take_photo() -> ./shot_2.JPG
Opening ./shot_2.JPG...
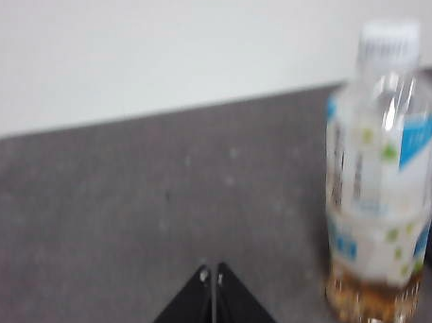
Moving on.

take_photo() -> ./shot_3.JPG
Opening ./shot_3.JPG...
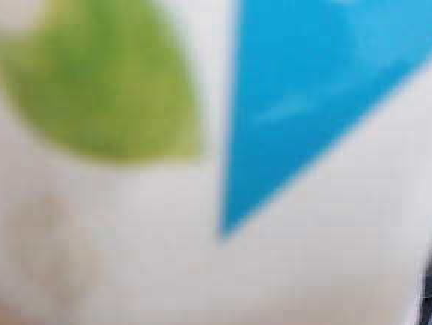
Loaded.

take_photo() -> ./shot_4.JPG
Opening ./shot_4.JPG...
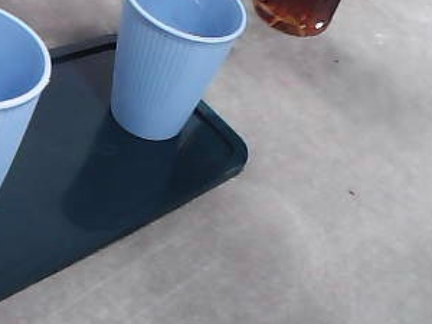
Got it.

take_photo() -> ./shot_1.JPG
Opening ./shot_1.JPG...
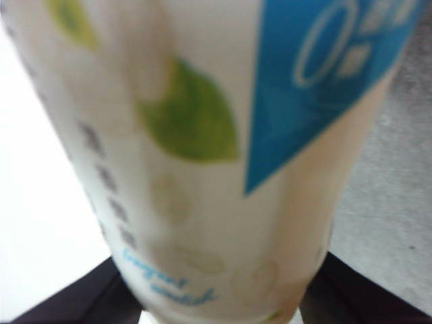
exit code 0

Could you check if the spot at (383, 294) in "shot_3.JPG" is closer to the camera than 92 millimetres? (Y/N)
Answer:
Y
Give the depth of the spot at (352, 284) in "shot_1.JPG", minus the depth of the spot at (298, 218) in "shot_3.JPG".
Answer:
28 millimetres
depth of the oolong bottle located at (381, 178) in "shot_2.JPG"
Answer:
229 millimetres
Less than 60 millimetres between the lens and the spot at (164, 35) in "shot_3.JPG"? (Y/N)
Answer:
Y
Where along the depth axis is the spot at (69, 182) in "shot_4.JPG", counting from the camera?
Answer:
437 millimetres
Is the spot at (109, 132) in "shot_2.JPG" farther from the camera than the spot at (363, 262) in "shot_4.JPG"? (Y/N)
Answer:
Y
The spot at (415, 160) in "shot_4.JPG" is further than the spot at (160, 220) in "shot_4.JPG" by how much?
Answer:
160 millimetres
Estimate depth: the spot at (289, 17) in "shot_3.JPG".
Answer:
43 millimetres
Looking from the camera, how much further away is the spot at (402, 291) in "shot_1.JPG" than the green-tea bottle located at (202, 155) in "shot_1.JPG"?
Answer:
230 millimetres
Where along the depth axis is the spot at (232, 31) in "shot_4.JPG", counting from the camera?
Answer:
448 millimetres
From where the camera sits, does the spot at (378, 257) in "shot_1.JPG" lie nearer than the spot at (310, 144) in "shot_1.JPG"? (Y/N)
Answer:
N
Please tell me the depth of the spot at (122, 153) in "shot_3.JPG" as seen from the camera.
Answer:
47 millimetres
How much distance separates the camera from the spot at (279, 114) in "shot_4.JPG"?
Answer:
580 millimetres
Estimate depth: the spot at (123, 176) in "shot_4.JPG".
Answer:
457 millimetres
